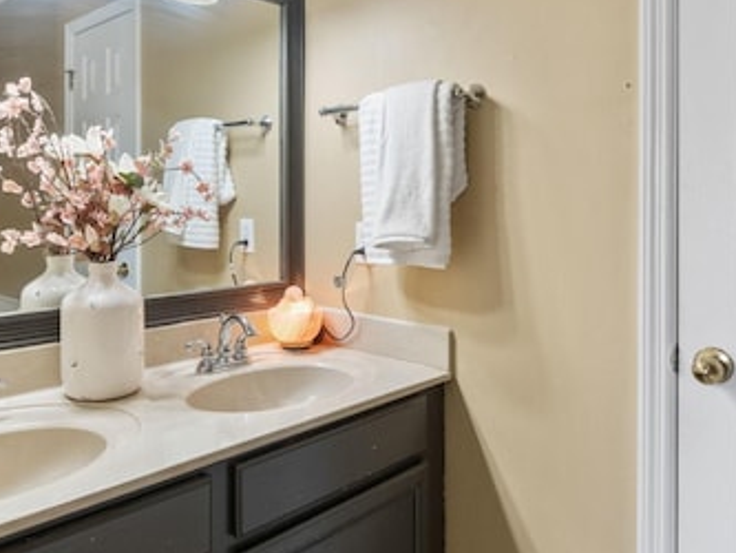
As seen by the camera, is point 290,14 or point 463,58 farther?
point 290,14

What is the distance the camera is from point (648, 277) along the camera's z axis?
127cm

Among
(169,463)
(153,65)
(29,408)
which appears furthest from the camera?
(153,65)

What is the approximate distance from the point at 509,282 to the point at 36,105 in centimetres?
117

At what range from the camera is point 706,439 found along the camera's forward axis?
123 cm

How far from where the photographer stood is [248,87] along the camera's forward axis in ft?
6.13

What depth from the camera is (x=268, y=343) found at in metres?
1.92

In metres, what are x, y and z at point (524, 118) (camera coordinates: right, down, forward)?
(0.36, -0.37, 1.45)

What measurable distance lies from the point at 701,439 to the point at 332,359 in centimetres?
90

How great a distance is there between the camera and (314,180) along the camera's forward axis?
195 centimetres

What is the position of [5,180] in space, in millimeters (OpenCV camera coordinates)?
(-809, -217, 1378)

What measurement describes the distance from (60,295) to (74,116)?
432 millimetres

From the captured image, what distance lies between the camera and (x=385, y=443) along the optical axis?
1500 mm

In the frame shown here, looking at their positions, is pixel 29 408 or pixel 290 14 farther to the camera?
pixel 290 14

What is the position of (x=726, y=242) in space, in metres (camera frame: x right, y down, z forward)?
(0.65, -0.07, 1.17)

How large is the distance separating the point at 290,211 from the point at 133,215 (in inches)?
24.6

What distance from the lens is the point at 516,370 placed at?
153 cm

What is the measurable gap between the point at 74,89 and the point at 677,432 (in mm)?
1525

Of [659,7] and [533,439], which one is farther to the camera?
[533,439]

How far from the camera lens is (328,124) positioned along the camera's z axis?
6.22 ft

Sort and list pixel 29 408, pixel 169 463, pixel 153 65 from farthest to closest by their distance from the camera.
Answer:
pixel 153 65 → pixel 29 408 → pixel 169 463

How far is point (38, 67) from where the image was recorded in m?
1.43

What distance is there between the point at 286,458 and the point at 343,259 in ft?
2.44
